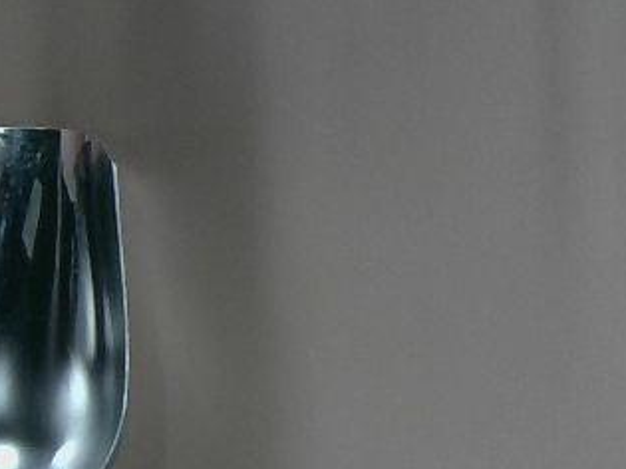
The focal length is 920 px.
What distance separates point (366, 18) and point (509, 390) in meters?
0.15

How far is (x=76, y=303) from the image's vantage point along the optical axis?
33.3cm

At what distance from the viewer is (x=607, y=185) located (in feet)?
1.09

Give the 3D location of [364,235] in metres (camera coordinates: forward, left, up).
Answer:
(0.347, -0.020, 0.000)

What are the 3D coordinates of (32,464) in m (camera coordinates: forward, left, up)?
(0.317, 0.092, -0.077)

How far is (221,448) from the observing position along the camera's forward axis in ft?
1.16

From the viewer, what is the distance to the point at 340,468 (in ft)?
1.14

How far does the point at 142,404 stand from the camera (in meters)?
0.36

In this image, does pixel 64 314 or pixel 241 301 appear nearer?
pixel 64 314

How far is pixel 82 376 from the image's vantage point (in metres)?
0.33

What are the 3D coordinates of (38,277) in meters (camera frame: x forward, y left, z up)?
(0.333, 0.094, -0.015)

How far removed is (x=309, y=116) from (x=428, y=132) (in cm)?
4.5

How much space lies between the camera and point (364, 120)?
1.139 feet

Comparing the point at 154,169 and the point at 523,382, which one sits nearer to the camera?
the point at 523,382

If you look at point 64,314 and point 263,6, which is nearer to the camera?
point 64,314

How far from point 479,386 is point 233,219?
0.368ft

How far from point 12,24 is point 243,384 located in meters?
0.16

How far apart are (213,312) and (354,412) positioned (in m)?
0.07

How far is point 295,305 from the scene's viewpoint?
350mm

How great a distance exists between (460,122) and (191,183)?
0.10 metres

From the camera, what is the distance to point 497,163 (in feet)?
1.11
